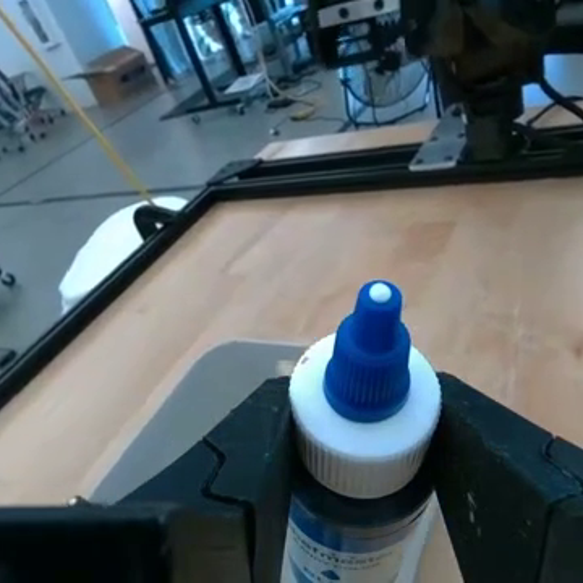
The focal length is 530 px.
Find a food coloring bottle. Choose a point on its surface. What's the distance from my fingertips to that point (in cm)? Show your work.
Where the fingertips would meet: pixel (353, 389), depth ≈ 11.0 cm
Food coloring bottle: pixel (361, 397), depth ≈ 8.4 cm
Ahead = object depth − fingertip depth = 8.4 − 11.0 = -2.6 cm
Right of the fingertips ≈ -0.1 cm
Down from the fingertips ≈ -0.3 cm
Distance = √(ahead² + right² + down²) = √((-2.6)² + (-0.1)² + (-0.3)²) = 2.6 cm
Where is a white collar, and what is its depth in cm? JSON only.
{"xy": [368, 441], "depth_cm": 8.5}
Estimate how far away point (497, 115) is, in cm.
49.0
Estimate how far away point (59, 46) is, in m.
6.12
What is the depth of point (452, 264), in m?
0.43
